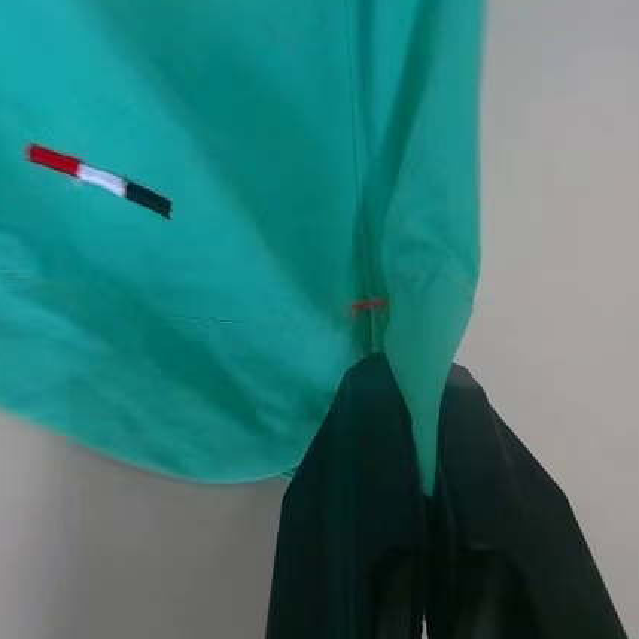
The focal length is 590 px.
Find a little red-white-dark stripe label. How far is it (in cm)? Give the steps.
Position in the image: (99, 180)
Opposite edges: (27, 149), (170, 208)
Span in the image = √((170 − 27)² + (208 − 149)²) = 155 px
True span ≈ 3.1 cm
Depth = focal length × true span / span in the image = 590 × 3.1 / 155 = 11.8 cm
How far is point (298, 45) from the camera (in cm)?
12.3
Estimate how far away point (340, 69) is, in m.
0.121
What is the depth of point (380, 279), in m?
0.102
